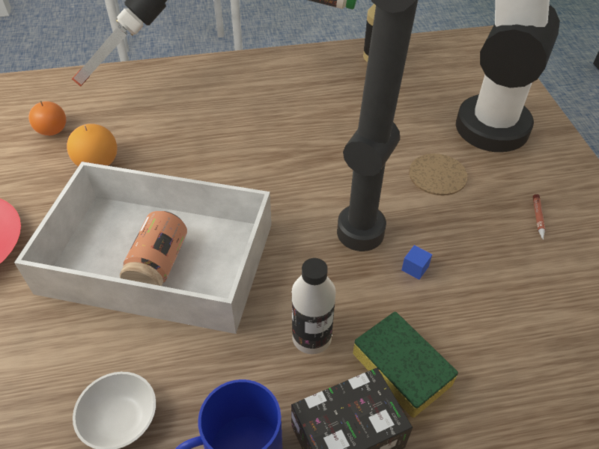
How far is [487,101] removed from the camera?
3.296 ft

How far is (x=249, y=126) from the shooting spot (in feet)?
3.547

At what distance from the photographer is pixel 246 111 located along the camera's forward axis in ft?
3.636

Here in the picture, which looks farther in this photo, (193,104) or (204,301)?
(193,104)

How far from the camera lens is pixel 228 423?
0.712 meters

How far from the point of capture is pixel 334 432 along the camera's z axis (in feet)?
2.116

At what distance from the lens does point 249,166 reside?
3.317 feet

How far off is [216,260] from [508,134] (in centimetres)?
54.7

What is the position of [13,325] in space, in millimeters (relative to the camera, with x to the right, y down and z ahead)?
(-392, 139, 803)

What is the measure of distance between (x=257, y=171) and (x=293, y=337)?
1.093ft

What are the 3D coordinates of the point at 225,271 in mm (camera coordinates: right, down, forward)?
(-108, 69, 862)

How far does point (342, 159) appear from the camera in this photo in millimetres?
1024

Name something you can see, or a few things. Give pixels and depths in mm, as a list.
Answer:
- bottle (313, 307): 694 mm
- bowl (114, 411): 721 mm

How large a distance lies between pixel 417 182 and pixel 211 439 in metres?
0.529

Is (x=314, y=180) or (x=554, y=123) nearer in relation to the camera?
(x=314, y=180)

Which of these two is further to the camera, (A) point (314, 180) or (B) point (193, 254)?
(A) point (314, 180)

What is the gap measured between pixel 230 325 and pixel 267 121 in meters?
0.449

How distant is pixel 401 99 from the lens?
1134mm
